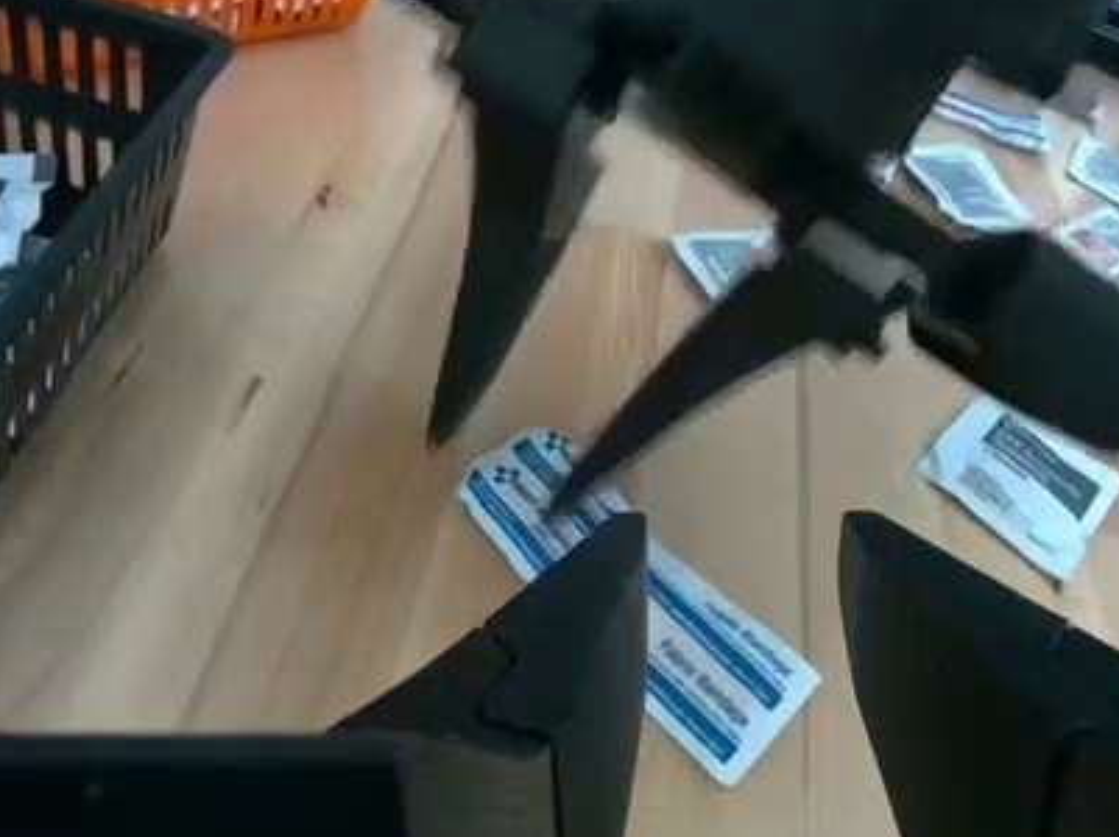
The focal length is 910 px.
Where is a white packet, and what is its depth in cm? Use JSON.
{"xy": [1036, 489], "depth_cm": 27.2}
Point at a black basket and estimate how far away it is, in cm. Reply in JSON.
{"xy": [51, 71], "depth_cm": 20.5}
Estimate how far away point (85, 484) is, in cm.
18.3
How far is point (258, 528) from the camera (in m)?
0.19
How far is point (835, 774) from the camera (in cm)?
19.4
